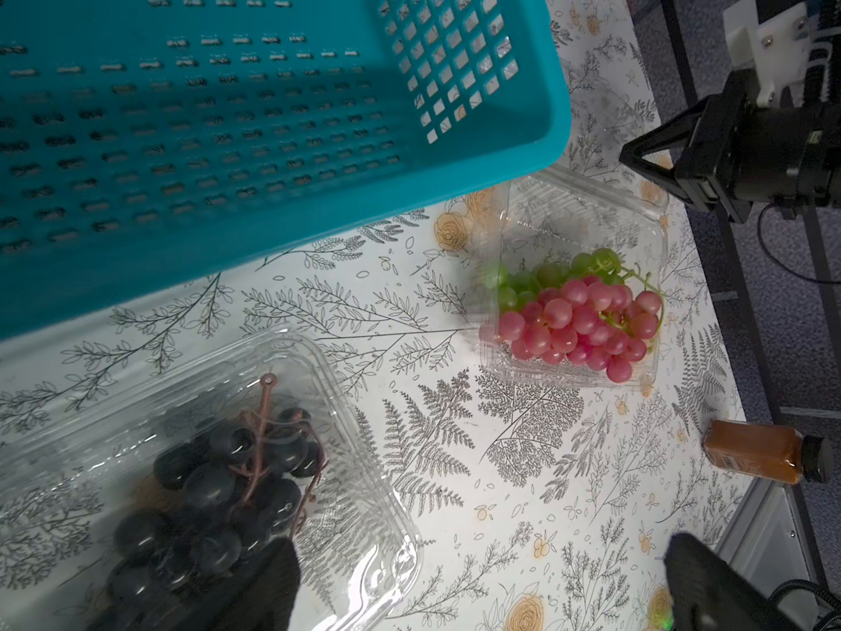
**Question:** how much to nudge the hand left or right for the lid at 815,445
**Answer:** right 329 mm

**Question:** In the end effector's frame, what displacement reaches the teal basket at 158,139?
**Answer:** left 156 mm, up 85 mm and forward 144 mm

**Question:** If the gripper moves 180 mm in the direction it points, is it still short of the small bottle at 781,454, or not? Yes or no?
**Answer:** yes

**Question:** How much approach distance remains between the fingertips and the lid at 815,445?
**Answer:** 222 mm

**Question:** In this wrist-cam shot, is the small bottle at 781,454 on the left or the right side of the fingers?
**Answer:** right

